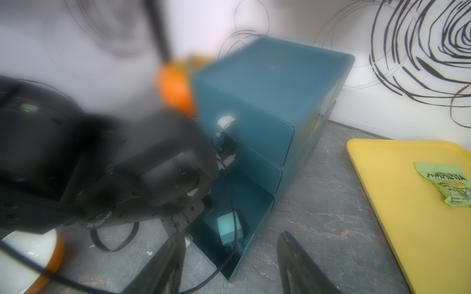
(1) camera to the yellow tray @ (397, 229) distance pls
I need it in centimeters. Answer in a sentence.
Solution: The distance from the camera to the yellow tray @ (397, 229) is 30.4 centimeters.
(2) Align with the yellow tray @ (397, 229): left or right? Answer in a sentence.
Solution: To grasp the yellow tray @ (397, 229), the jaws have to slide right.
